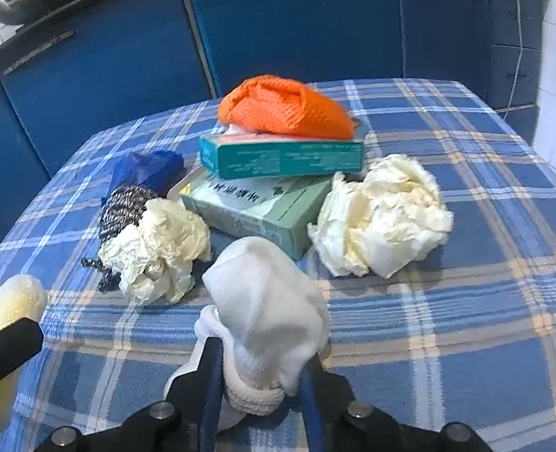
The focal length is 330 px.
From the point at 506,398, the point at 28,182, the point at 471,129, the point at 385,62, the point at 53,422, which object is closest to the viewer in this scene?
the point at 506,398

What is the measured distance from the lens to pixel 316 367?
0.10 m

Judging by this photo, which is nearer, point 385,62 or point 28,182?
point 28,182

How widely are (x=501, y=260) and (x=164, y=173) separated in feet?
0.80

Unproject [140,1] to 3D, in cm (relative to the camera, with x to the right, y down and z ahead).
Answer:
(-23.4, -41.3, 45.0)

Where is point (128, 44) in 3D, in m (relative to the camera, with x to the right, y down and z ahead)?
(-0.263, -0.340, 0.489)

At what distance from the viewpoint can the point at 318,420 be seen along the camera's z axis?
0.07m

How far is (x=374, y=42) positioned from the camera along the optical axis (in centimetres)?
65.2

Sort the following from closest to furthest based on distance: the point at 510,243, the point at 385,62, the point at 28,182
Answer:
the point at 510,243
the point at 28,182
the point at 385,62

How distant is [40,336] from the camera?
11.9 cm

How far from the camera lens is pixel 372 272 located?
0.539 feet

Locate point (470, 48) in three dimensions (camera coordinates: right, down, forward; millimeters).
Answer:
(561, -531, 735)

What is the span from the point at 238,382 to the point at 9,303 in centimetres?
12.4

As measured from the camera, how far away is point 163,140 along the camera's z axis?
0.36m

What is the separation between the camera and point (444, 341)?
0.415 feet

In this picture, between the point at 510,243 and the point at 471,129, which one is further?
the point at 471,129

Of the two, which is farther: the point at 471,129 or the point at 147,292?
the point at 471,129

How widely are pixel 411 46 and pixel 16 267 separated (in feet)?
2.88

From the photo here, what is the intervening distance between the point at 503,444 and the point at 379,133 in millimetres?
254

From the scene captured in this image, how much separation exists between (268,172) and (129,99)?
20.32 inches

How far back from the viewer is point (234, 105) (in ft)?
0.75

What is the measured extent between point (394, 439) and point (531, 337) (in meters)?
0.11

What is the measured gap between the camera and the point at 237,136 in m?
0.19
